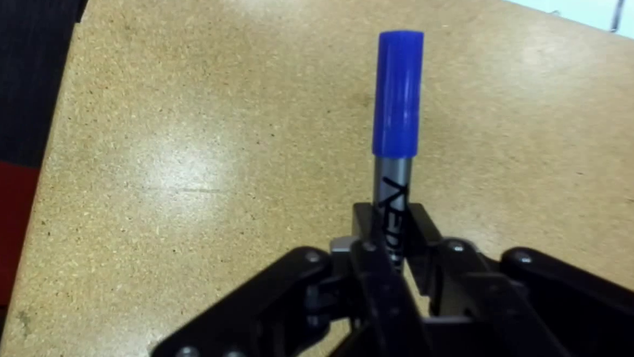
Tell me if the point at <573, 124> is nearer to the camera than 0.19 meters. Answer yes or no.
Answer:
No
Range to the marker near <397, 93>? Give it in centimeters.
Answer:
Depth: 16 centimeters.
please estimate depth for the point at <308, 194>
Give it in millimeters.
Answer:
Somewhere near 307 millimeters.
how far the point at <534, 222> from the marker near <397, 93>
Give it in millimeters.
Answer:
roughly 239 millimeters
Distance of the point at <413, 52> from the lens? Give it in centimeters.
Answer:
Approximately 16 centimeters.
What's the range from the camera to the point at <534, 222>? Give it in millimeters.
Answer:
Close to 331 millimeters.
